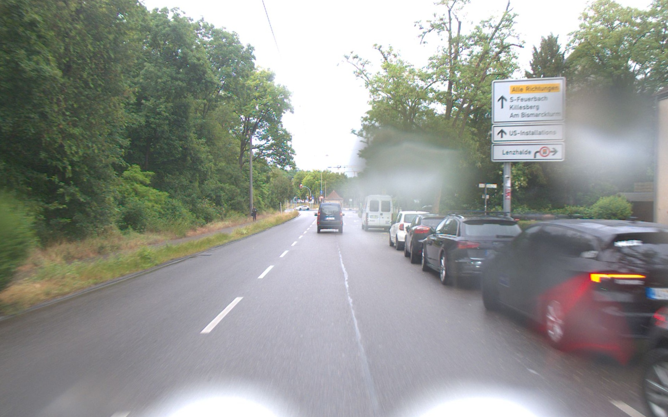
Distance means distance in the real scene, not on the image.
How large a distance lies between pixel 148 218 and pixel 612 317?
3246 centimetres

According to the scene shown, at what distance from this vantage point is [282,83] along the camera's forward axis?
74602 millimetres

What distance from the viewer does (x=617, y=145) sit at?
39.3 meters

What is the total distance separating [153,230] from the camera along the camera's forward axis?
3555cm

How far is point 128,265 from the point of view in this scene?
15.3m

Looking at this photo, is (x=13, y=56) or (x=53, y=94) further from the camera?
(x=53, y=94)

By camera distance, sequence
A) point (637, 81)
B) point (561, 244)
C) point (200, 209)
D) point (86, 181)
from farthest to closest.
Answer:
point (200, 209)
point (637, 81)
point (86, 181)
point (561, 244)

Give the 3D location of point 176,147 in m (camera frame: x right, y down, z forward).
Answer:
(-11.26, -4.14, 42.83)

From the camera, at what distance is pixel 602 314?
575 cm

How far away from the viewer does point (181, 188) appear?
5360 cm

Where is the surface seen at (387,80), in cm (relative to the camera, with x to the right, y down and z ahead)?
(289, -661, 3225)

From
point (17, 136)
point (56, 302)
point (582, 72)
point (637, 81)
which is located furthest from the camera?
point (582, 72)

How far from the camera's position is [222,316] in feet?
27.6

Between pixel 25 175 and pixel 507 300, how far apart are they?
68.8 ft

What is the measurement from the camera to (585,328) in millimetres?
6185

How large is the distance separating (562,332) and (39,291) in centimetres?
876

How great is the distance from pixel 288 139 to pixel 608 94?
45.3 m

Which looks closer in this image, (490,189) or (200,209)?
(490,189)

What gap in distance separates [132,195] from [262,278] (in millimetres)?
25141

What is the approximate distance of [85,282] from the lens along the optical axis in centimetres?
1240

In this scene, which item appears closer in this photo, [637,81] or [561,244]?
[561,244]

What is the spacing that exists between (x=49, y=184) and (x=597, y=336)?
2207 cm

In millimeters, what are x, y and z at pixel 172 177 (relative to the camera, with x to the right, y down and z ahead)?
(-14039, -2602, 52283)
